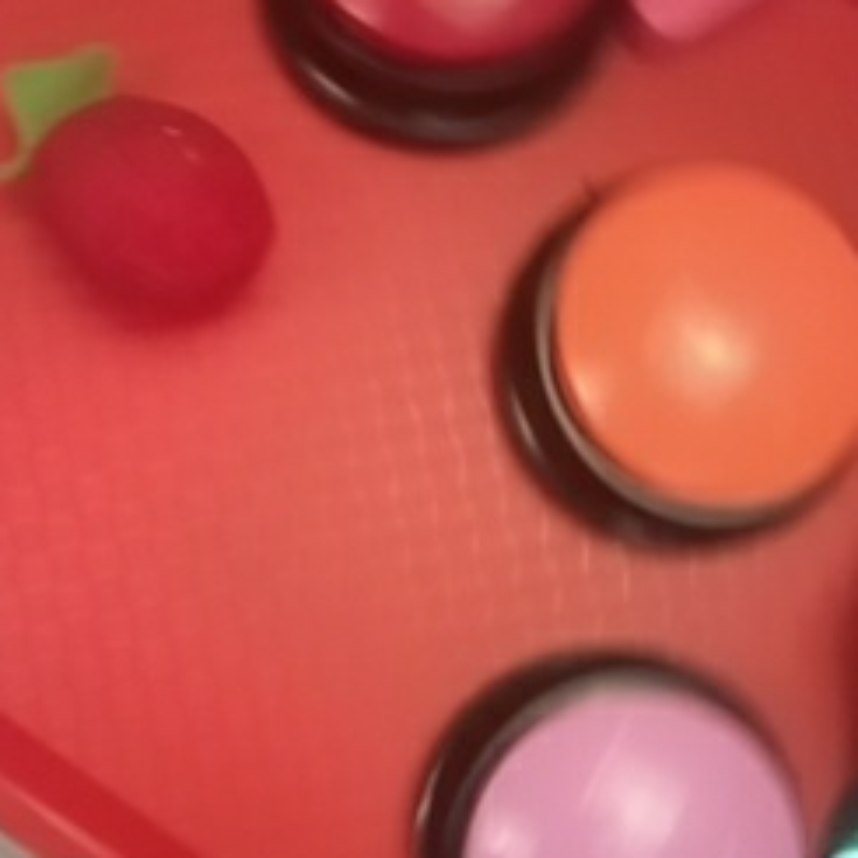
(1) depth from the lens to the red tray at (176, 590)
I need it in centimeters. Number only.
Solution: 26.3
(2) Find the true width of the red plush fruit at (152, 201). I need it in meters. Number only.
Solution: 0.051
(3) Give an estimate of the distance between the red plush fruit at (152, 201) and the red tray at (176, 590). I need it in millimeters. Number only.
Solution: 86
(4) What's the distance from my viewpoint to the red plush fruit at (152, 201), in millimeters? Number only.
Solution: 230
